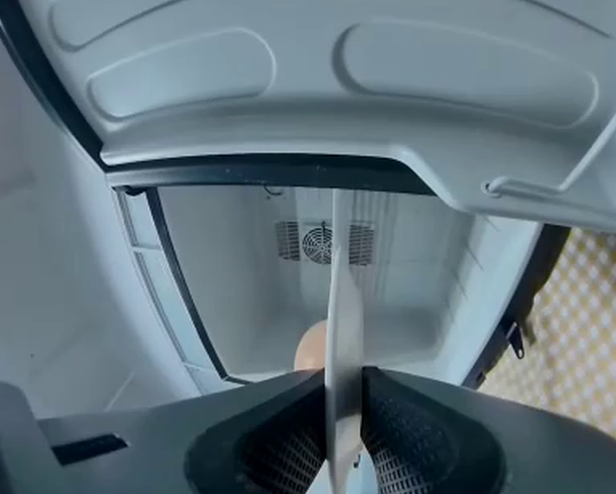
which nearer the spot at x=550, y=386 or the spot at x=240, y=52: spot at x=240, y=52
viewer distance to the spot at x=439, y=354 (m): 0.405
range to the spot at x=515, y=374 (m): 0.232
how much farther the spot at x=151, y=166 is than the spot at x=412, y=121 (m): 0.065
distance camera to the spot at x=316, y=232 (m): 0.468
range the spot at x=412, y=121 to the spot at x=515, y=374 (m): 0.348
